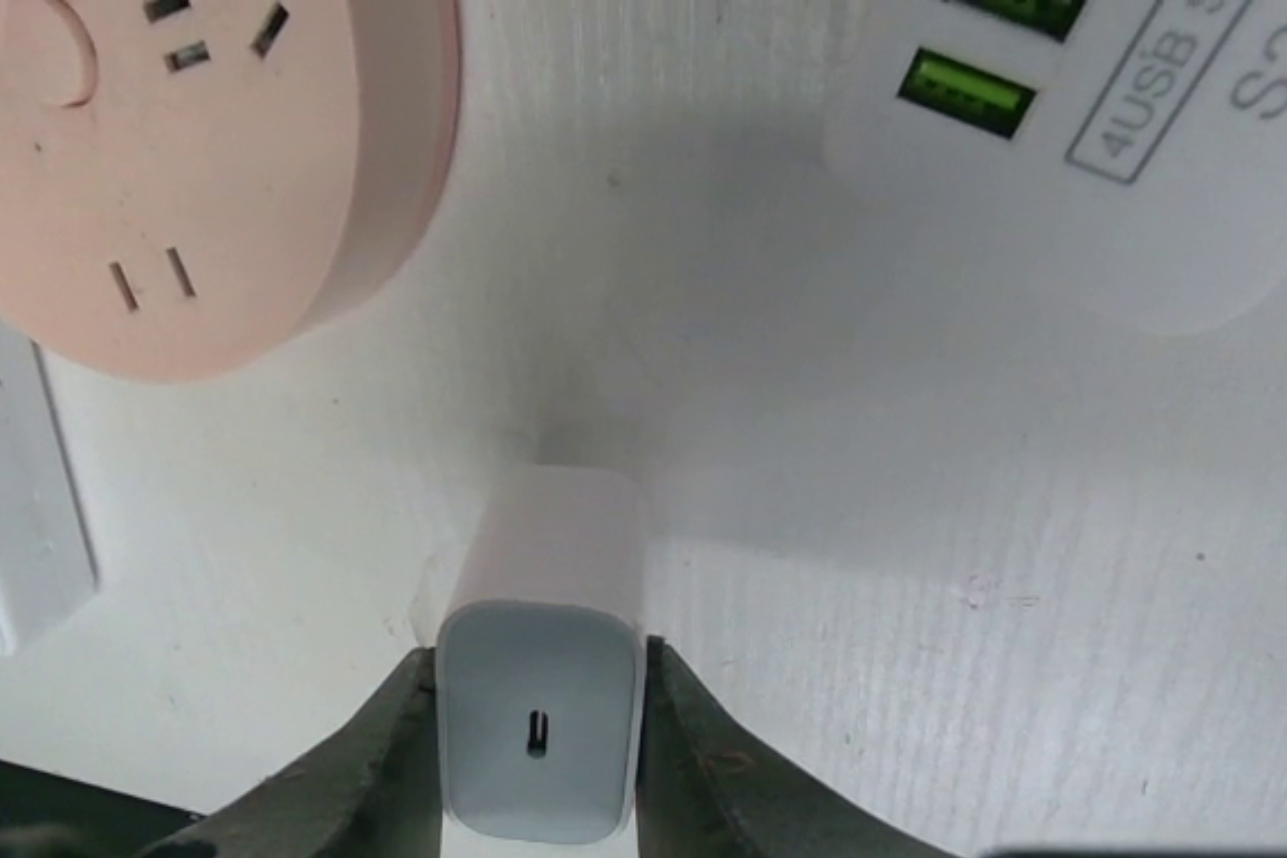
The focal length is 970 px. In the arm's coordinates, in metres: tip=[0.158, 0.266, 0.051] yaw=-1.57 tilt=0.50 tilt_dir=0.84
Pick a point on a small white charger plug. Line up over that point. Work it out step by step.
Small white charger plug: pixel (537, 764)
Going straight down, the gripper lands at: (552, 657)
Gap right in the image ≈ 0.006 m
Gap up in the image ≈ -0.002 m
Image right, in the arm's axes = (cos(yaw), sin(yaw)) = (cos(-1.57), sin(-1.57)) = (0.001, -1.000)
Image up, in the arm's axes = (-sin(yaw), cos(yaw)) = (1.000, 0.001)
Move = gap right * image right + gap up * image up = 0.006 * (0.001, -1.000) + (-0.002) * (1.000, 0.001) = (-0.002, -0.006) m
Target = tip + move = (0.158, 0.266) + (-0.002, -0.006) = (0.156, 0.260) m
Distance to move = sqrt((-0.002)^2 + (-0.006)^2) = 0.006 m
Already lined up (within 0.02 m)? 0.006 < 0.02, so yes
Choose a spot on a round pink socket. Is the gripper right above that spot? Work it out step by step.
Round pink socket: pixel (180, 160)
Going straight down, the gripper lands at: (552, 657)
Gap right in the image ≈ -0.059 m
Gap up in the image ≈ 0.068 m
Image right, in the arm's axes = (cos(yaw), sin(yaw)) = (cos(-1.57), sin(-1.57)) = (0.001, -1.000)
Image up, in the arm's axes = (-sin(yaw), cos(yaw)) = (1.000, 0.001)
Move = gap right * image right + gap up * image up = -0.059 * (0.001, -1.000) + 0.068 * (1.000, 0.001) = (0.068, 0.059) m
Target = tip + move = (0.158, 0.266) + (0.068, 0.059) = (0.226, 0.325) m
Distance to move = sqrt(0.068^2 + 0.059^2) = 0.090 m
Lined up (within 0.02 m)? 0.090 >= 0.02, so no
